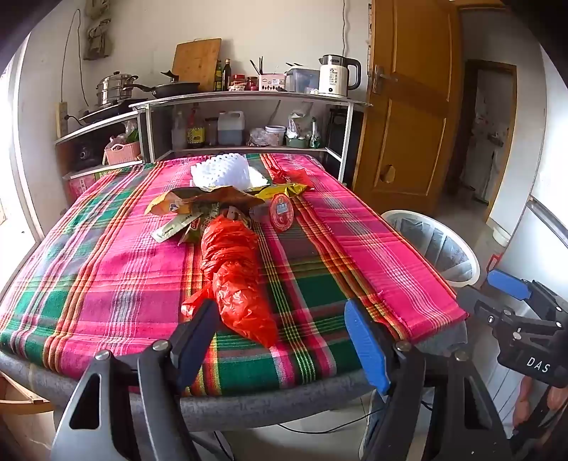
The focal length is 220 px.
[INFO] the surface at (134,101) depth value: 803 millimetres
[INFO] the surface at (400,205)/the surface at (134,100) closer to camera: the surface at (134,100)
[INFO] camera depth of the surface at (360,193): 1259 millimetres
